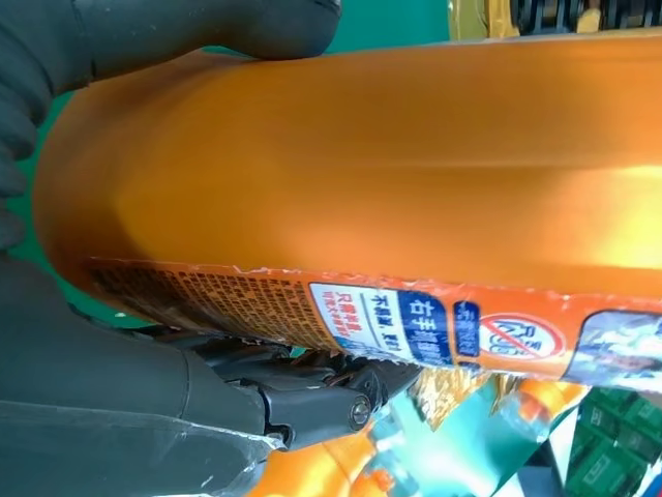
(1) Could you tell me how far apart the spot at x=417, y=24 and the spot at x=577, y=466 really are?
a. 2.421 m
b. 4.116 m
Solution: a
(2) Give me the difference in range between the spot at x=629, y=477 and the spot at x=350, y=45, the first being farther.
a. 1.159 m
b. 1.766 m
Solution: b
(3) Is the distance from the camera to the spot at x=385, y=468 greater than the distance to the spot at x=417, y=24?
a. No
b. Yes
Solution: b
(4) Is the spot at x=339, y=452 in excess of 0.2 m from the lens?
a. No
b. Yes
Solution: b
(5) Compute the depth of the spot at x=577, y=466 in camera coordinates.
a. 3.278 m
b. 2.070 m
Solution: b
(6) How far does the spot at x=350, y=37 lie from the point of view of this shot?
a. 0.113 m
b. 0.235 m
Solution: b
